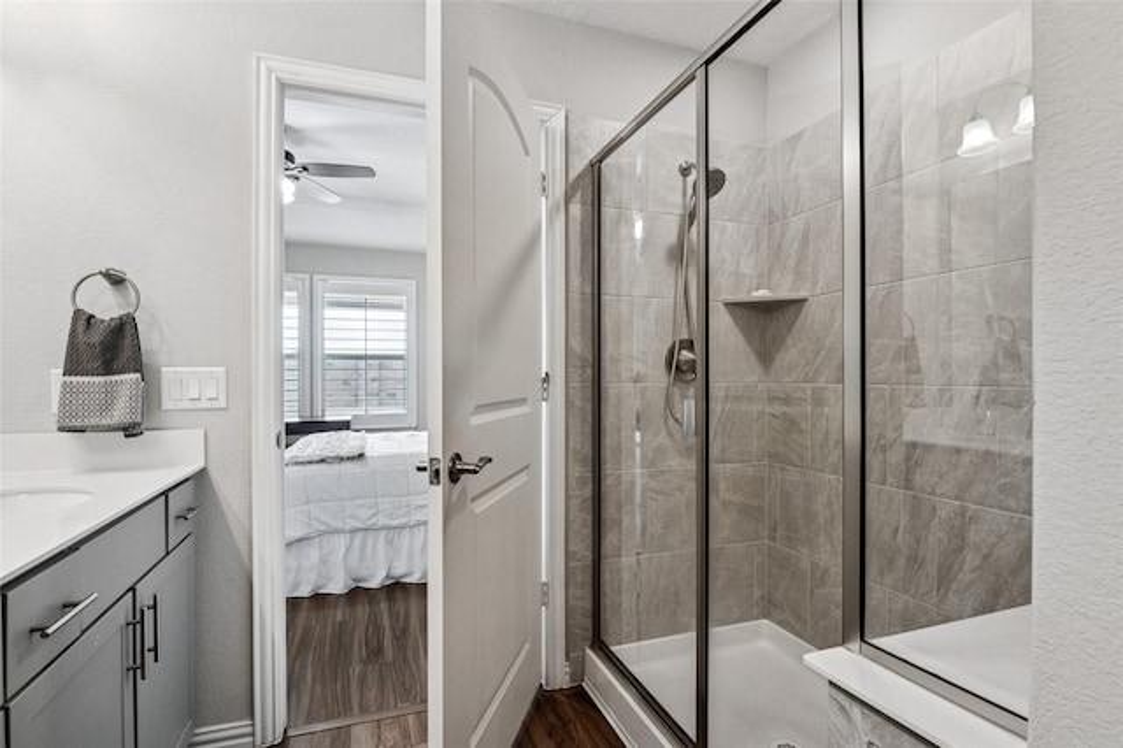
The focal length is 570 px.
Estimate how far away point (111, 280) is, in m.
1.62
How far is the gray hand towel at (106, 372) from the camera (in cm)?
154.4
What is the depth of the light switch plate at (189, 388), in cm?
170.5
